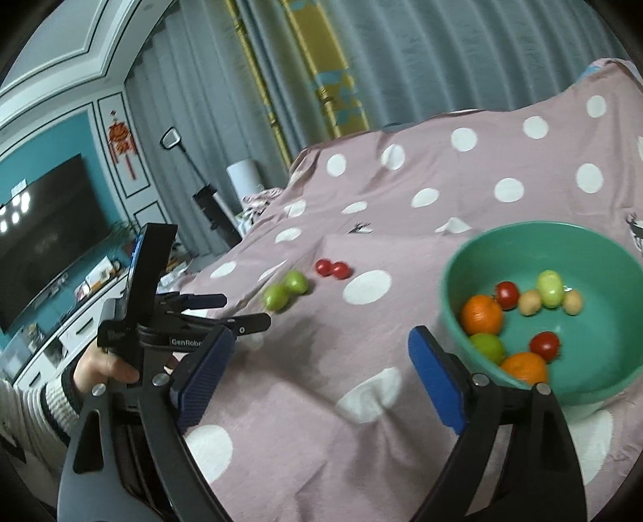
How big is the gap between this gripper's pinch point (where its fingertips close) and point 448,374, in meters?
0.071

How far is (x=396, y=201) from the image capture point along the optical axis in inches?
22.80

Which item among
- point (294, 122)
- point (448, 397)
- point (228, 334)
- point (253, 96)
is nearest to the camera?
point (448, 397)

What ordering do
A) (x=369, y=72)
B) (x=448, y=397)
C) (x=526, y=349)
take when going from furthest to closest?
(x=369, y=72) → (x=526, y=349) → (x=448, y=397)

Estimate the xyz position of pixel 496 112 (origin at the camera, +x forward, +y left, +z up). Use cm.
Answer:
(41.8, -43.6, 37.6)

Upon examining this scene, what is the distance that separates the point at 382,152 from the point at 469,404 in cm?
66.7

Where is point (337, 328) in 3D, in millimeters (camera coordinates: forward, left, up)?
(285, -17, -78)

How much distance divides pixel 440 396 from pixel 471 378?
13 millimetres

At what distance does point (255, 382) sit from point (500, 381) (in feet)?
0.684

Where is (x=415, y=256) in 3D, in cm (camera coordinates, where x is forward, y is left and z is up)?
(33.4, -13.0, 0.8)

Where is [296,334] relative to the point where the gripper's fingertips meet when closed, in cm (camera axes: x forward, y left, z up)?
(17.0, 3.5, -5.4)

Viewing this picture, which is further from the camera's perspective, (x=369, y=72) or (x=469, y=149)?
(x=369, y=72)

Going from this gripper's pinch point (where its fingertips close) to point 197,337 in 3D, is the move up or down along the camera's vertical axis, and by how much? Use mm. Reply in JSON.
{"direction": "down", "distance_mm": 22}

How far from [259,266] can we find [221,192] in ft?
4.699

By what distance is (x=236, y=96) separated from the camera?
116.4 cm

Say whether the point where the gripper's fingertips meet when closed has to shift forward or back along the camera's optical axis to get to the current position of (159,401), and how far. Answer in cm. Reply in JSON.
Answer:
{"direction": "back", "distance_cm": 7.4}

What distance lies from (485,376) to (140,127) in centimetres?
292.6

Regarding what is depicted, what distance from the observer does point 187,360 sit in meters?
0.079

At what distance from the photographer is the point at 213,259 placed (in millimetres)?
2081

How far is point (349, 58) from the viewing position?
2.701 ft

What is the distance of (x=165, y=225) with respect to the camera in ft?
0.544

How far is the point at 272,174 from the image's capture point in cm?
140.2

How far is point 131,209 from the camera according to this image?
1.886 m

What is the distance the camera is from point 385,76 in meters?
0.803

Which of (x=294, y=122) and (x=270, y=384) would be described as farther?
(x=294, y=122)

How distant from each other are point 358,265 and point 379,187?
346mm

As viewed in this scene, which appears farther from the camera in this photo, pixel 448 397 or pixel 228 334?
pixel 228 334
